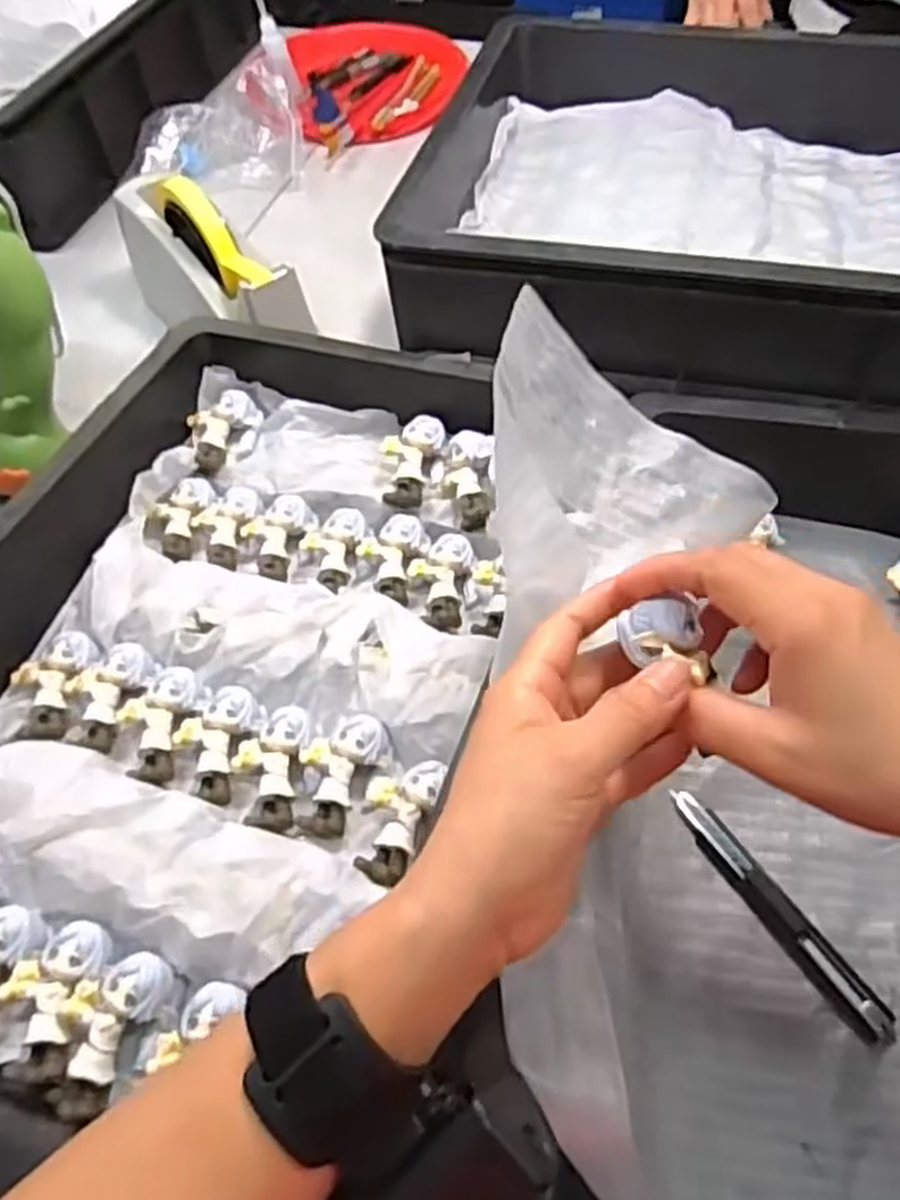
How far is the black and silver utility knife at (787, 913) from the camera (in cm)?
42.1
